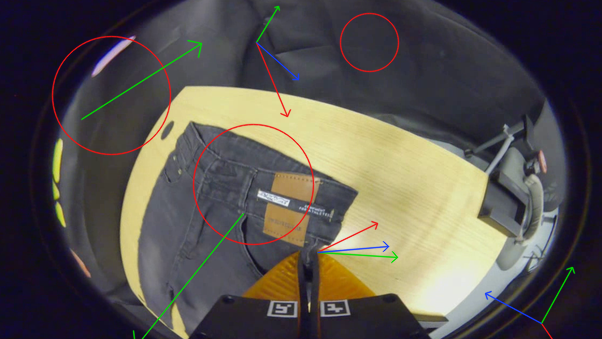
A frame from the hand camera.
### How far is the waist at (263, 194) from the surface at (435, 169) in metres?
~0.175 m

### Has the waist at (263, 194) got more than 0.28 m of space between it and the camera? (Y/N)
N

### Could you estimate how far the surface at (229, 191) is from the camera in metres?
~0.181 m

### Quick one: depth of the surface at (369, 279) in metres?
~0.112 m

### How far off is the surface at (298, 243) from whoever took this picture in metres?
~0.140 m

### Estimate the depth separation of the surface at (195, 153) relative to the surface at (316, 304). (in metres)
~0.168 m

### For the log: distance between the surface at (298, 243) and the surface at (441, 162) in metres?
~0.168 m

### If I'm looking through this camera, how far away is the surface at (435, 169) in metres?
~0.131 m

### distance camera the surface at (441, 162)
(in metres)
~0.132 m

